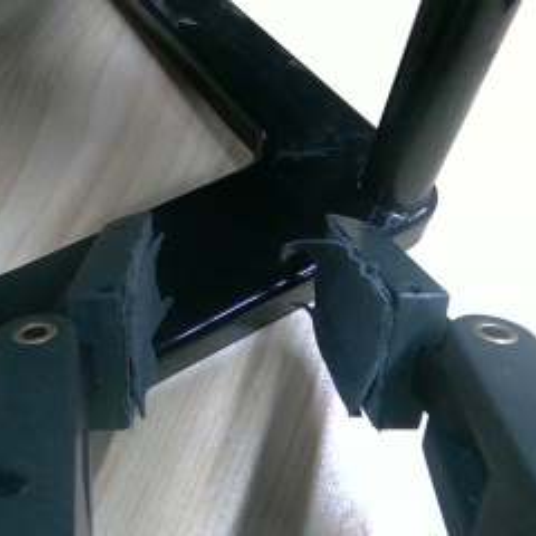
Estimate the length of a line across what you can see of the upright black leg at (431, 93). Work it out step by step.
Actual size ≈ 1.5 cm
Edge pixels: (395, 76), (468, 111)
Size in pixels = √((468 − 395)² + (111 − 76)²) = 81 px
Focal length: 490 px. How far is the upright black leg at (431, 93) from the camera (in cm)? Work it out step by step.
Depth = focal length × actual size / size in pixels = 490 × 1.5 / 81 = 9.1 cm
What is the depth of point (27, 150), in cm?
15.8
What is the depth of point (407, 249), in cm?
12.0
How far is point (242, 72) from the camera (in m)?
0.158
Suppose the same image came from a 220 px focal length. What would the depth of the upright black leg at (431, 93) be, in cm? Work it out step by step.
Depth = focal length × actual size / size in pixels = 220 × 1.5 / 81 = 4.1 cm
